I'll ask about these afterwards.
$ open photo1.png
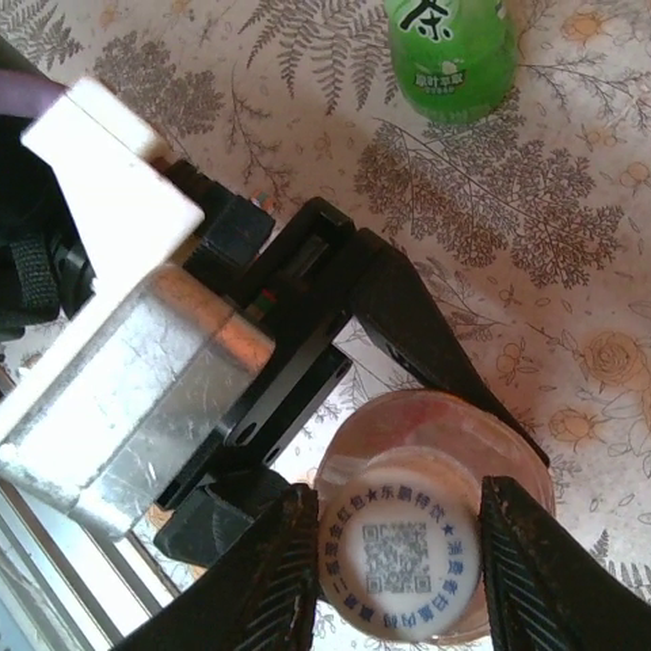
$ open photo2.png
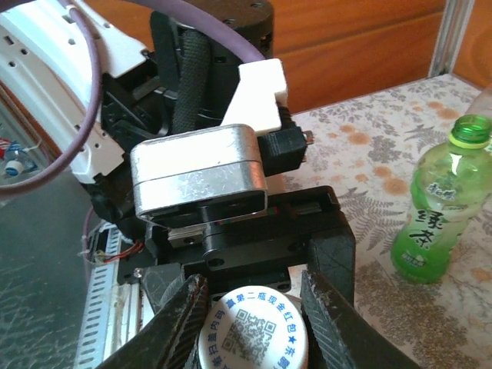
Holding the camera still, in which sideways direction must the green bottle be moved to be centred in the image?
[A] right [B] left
[B]
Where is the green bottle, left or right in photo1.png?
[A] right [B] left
[A]
